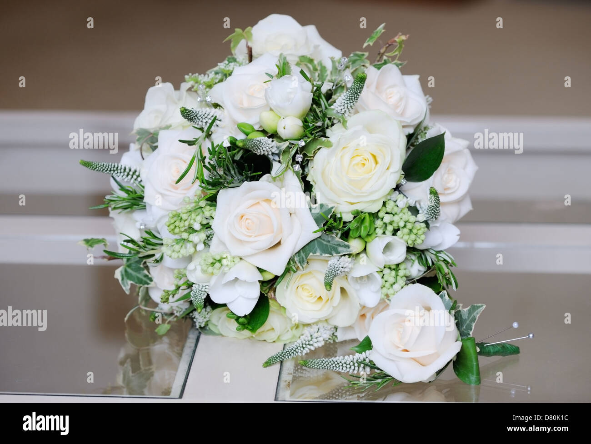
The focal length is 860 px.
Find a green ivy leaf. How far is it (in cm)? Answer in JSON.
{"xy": [322, 248], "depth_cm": 64.0}
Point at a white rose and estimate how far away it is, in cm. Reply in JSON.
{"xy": [263, 221], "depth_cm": 63.4}
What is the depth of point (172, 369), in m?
0.675
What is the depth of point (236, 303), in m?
0.659
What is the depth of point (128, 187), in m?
0.728
